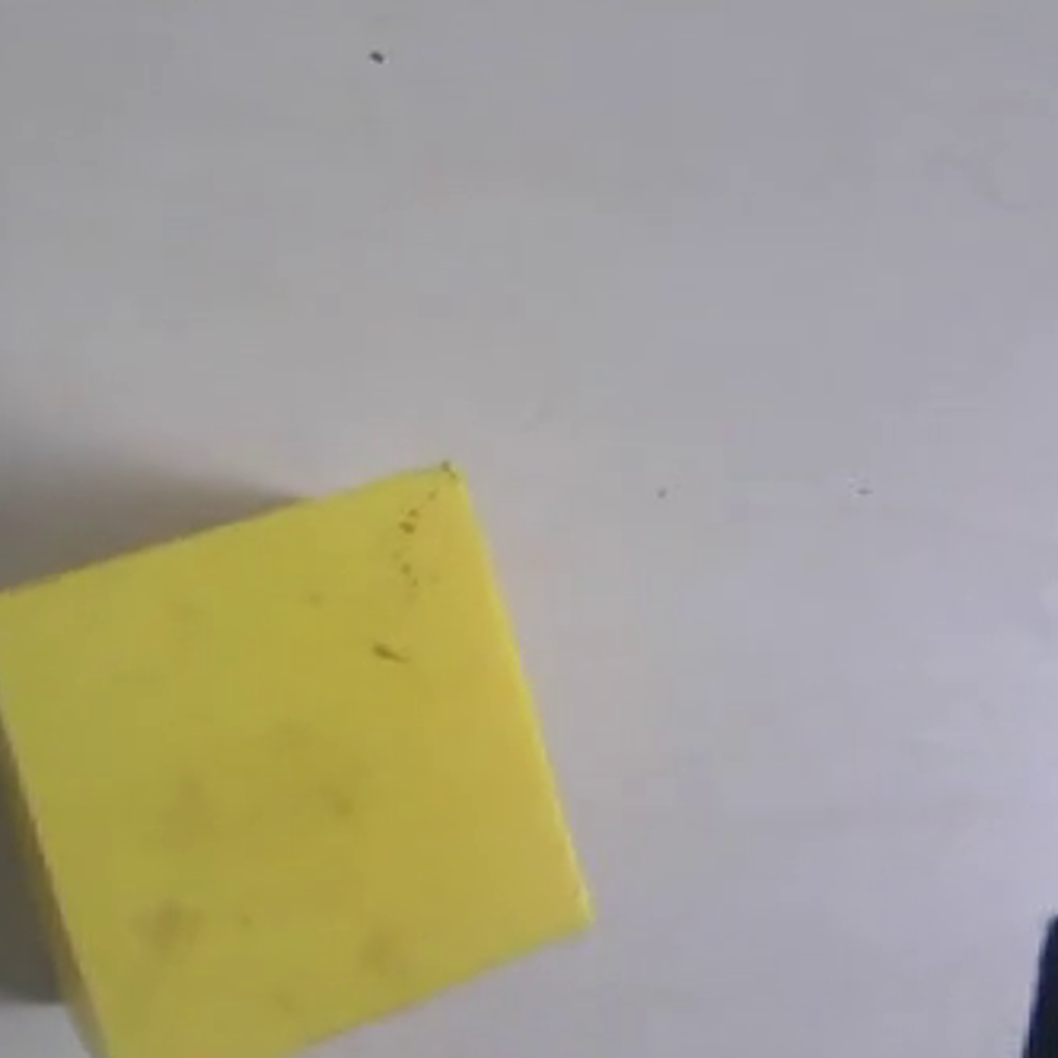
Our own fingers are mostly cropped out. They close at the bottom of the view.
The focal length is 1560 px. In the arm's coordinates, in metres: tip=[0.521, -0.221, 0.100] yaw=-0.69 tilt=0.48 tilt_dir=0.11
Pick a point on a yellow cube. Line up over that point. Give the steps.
Yellow cube: at (266, 724)
Going straight down, the gripper lands at: (249, 882)
Gap right in the picture ≈ 0.002 m
Gap up in the picture ≈ 0.018 m
Picture right, in the arm's axes = (cos(yaw), sin(yaw)) = (cos(-0.69), sin(-0.69)) = (0.771, -0.637)
Picture up, in the arm's axes = (-sin(yaw), cos(yaw)) = (0.637, 0.771)
Move = gap right × picture right + gap up × picture up = 0.002 × (0.771, -0.637) + 0.018 × (0.637, 0.771) = (0.013, 0.013) m
Goal = tip + move = (0.521, -0.221) + (0.013, 0.013) = (0.534, -0.208) m
Length of the move = √(0.013² + 0.013²) = 0.018 m
Already lined up (within 0.02 m)? 0.018 < 0.02, so yes
